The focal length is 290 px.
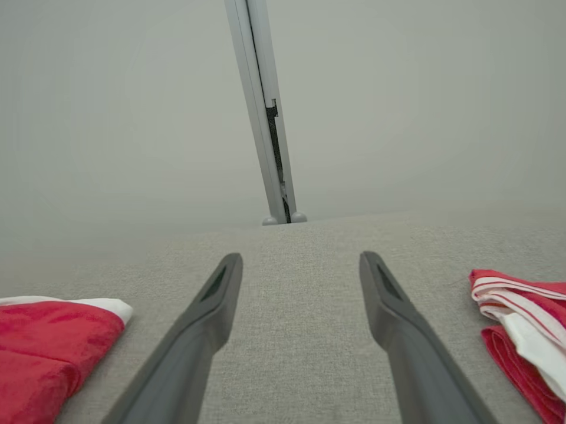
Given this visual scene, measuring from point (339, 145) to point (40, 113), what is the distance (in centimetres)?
60.4

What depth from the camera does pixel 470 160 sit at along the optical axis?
1.911 ft

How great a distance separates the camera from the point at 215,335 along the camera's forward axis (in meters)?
0.079

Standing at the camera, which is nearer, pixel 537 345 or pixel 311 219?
pixel 537 345

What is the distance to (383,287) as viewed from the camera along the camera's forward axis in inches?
3.34

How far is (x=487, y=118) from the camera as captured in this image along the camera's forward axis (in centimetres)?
53.9

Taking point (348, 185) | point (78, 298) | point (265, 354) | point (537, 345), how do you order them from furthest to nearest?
point (348, 185)
point (78, 298)
point (265, 354)
point (537, 345)

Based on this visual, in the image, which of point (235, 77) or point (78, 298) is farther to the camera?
point (235, 77)

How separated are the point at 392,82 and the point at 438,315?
447 mm

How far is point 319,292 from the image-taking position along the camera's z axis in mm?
263

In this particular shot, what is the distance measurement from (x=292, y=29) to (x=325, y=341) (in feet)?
1.632

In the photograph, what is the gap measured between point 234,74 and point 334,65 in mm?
181

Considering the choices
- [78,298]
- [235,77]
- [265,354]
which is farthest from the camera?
[235,77]

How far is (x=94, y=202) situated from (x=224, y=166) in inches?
12.71

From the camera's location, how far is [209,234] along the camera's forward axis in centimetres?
42.0

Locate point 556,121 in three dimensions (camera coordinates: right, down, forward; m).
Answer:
(0.531, -0.178, 0.528)

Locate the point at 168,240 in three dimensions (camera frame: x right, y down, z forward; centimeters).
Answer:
(-16.2, 4.1, 42.0)

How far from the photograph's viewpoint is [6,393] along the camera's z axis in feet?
0.563

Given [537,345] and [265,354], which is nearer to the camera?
[537,345]

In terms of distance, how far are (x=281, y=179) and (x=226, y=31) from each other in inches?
11.56

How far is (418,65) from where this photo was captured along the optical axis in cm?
50.6

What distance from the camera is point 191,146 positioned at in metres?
0.608

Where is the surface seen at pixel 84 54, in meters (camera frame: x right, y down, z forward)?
(-0.362, -0.287, 0.531)
